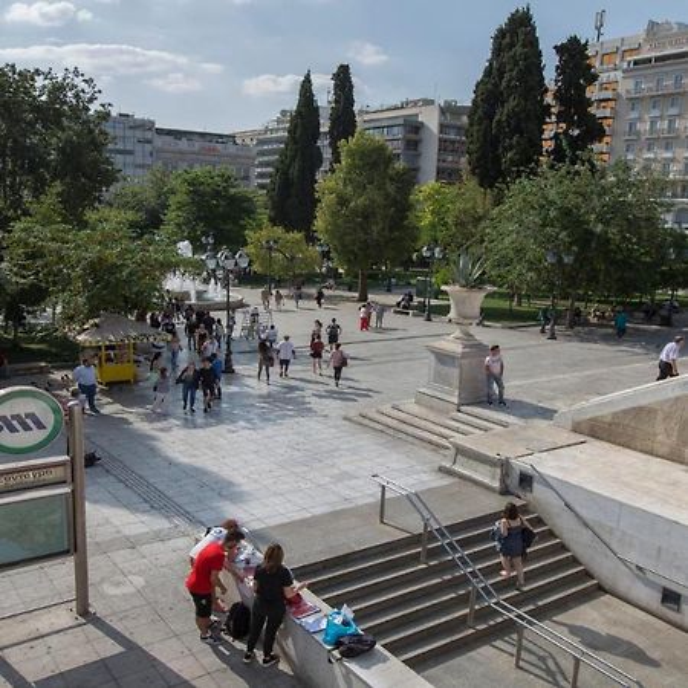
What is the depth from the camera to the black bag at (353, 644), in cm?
686.1
